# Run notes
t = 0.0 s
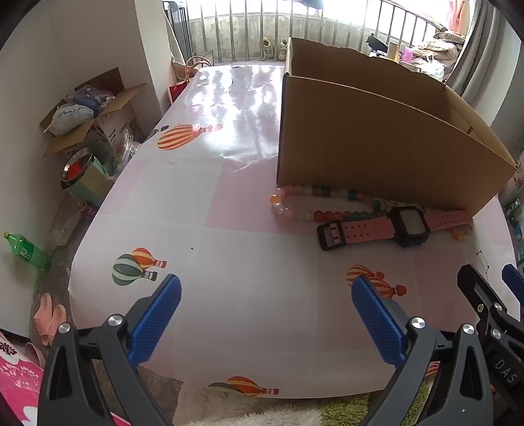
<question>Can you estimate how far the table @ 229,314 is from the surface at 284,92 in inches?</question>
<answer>6.1 in</answer>
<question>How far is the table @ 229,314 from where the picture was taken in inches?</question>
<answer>5.3 in</answer>
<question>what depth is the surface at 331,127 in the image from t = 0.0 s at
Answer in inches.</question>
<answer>5.3 in</answer>
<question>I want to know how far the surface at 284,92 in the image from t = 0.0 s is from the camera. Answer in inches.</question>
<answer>4.7 in</answer>
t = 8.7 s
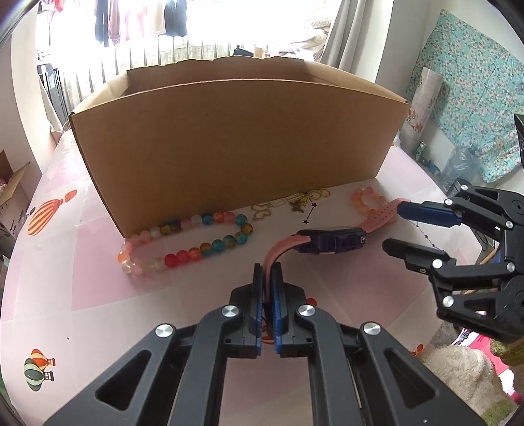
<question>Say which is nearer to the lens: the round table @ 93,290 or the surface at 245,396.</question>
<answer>the surface at 245,396</answer>
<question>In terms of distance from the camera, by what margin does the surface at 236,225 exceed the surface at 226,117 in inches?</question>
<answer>2.1 in</answer>
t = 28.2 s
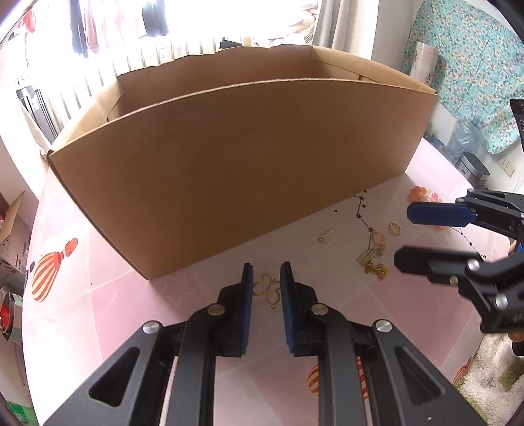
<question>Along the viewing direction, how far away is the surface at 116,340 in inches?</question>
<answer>3.7 in</answer>
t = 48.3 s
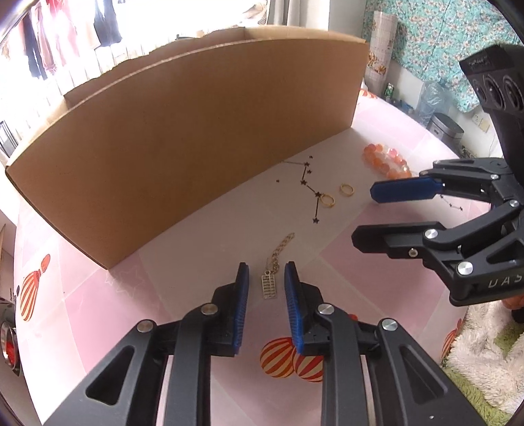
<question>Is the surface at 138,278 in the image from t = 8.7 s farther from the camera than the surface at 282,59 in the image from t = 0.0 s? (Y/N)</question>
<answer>N</answer>
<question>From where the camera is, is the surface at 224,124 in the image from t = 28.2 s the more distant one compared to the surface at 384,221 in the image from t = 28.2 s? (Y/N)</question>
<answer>N</answer>
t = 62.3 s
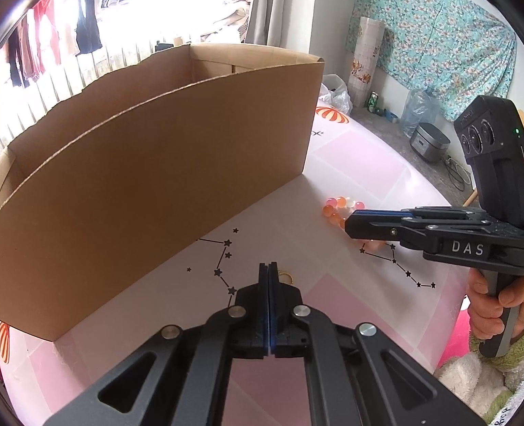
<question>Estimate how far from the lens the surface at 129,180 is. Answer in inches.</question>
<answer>2.8 in</answer>
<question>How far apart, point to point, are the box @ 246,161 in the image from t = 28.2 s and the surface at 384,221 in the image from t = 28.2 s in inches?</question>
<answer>5.1 in</answer>
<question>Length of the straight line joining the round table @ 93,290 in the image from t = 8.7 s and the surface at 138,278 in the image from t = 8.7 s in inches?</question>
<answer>1.7 in</answer>
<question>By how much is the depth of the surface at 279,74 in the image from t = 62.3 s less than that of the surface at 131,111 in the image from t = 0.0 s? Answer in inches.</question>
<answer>29.2 in</answer>
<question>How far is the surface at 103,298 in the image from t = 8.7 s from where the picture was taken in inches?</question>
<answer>4.3 in</answer>
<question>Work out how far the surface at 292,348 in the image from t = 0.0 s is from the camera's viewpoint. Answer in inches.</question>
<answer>4.7 in</answer>
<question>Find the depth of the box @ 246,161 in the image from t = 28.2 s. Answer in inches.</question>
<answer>3.5 in</answer>
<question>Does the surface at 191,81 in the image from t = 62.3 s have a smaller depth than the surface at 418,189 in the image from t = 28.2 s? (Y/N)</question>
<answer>N</answer>
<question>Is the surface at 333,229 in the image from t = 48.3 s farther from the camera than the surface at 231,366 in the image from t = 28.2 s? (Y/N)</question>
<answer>Y</answer>
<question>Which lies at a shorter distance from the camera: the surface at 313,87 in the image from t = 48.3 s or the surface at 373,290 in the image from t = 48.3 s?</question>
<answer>the surface at 373,290 in the image from t = 48.3 s</answer>
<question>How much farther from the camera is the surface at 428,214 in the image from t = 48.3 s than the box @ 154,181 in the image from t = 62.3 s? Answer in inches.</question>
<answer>2.6 in</answer>
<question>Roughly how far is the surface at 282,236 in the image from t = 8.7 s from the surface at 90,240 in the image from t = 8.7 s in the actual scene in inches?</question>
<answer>6.7 in</answer>
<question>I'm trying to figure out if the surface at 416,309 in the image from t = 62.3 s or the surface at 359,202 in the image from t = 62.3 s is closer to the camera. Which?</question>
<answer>the surface at 416,309 in the image from t = 62.3 s</answer>
